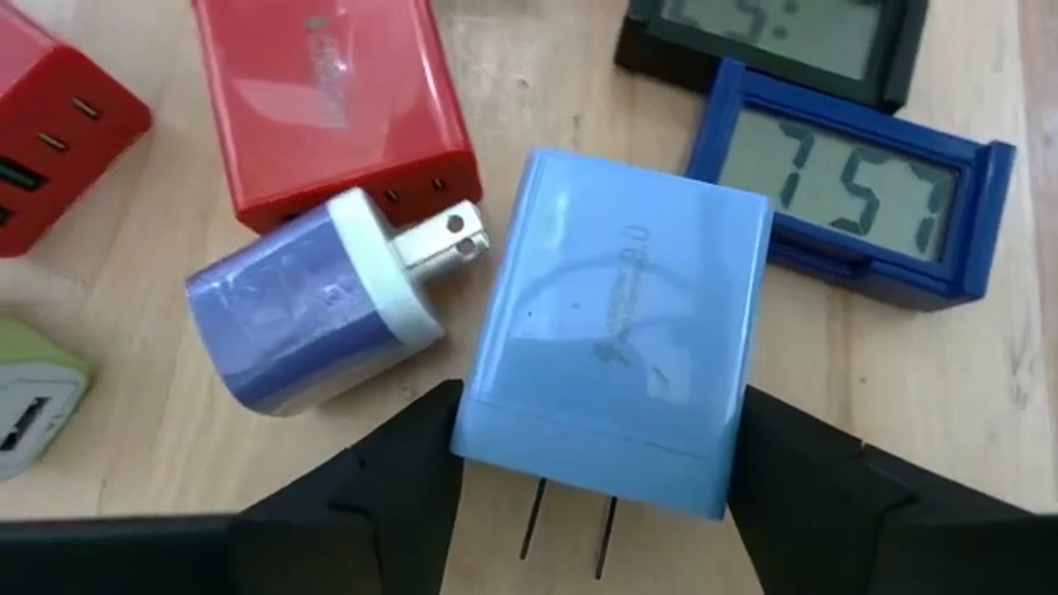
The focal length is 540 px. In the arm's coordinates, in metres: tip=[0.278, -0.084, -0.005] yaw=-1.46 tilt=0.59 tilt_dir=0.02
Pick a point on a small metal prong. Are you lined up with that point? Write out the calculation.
Small metal prong: at (531, 528)
Where the gripper would land: (582, 396)
Offset right in the picture ≈ -0.010 m
Offset up in the picture ≈ -0.027 m
Picture right, in the arm's axes = (cos(yaw), sin(yaw)) = (cos(-1.46), sin(-1.46)) = (0.111, -0.994)
Picture up, in the arm's axes = (-sin(yaw), cos(yaw)) = (0.994, 0.111)
Move = offset right * picture right + offset up * picture up = -0.010 * (0.111, -0.994) + (-0.027) * (0.994, 0.111) = (-0.028, 0.007) m
Target = tip + move = (0.278, -0.084) + (-0.028, 0.007) = (0.250, -0.077) m
Length of the move = sqrt((-0.028)^2 + 0.007^2) = 0.029 m
Lined up (within 0.02 m)? 0.029 >= 0.02, so no
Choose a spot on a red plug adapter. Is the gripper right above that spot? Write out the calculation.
Red plug adapter: at (336, 104)
Where the gripper would land: (582, 396)
Offset right in the picture ≈ -0.050 m
Offset up in the picture ≈ 0.055 m
Picture right, in the arm's axes = (cos(yaw), sin(yaw)) = (cos(-1.46), sin(-1.46)) = (0.111, -0.994)
Picture up, in the arm's axes = (-sin(yaw), cos(yaw)) = (0.994, 0.111)
Move = offset right * picture right + offset up * picture up = -0.050 * (0.111, -0.994) + 0.055 * (0.994, 0.111) = (0.049, 0.056) m
Target = tip + move = (0.278, -0.084) + (0.049, 0.056) = (0.327, -0.028) m
Length of the move = sqrt(0.049^2 + 0.056^2) = 0.074 m
Lined up (within 0.02 m)? 0.074 >= 0.02, so no
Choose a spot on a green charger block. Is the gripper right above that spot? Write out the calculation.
Green charger block: at (42, 372)
Where the gripper would land: (582, 396)
Offset right in the picture ≈ -0.107 m
Offset up in the picture ≈ 0.004 m
Picture right, in the arm's axes = (cos(yaw), sin(yaw)) = (cos(-1.46), sin(-1.46)) = (0.111, -0.994)
Picture up, in the arm's axes = (-sin(yaw), cos(yaw)) = (0.994, 0.111)
Move = offset right * picture right + offset up * picture up = -0.107 * (0.111, -0.994) + 0.004 * (0.994, 0.111) = (-0.008, 0.107) m
Target = tip + move = (0.278, -0.084) + (-0.008, 0.107) = (0.270, 0.023) m
Length of the move = sqrt((-0.008)^2 + 0.107^2) = 0.107 m
Lined up (within 0.02 m)? 0.107 >= 0.02, so no
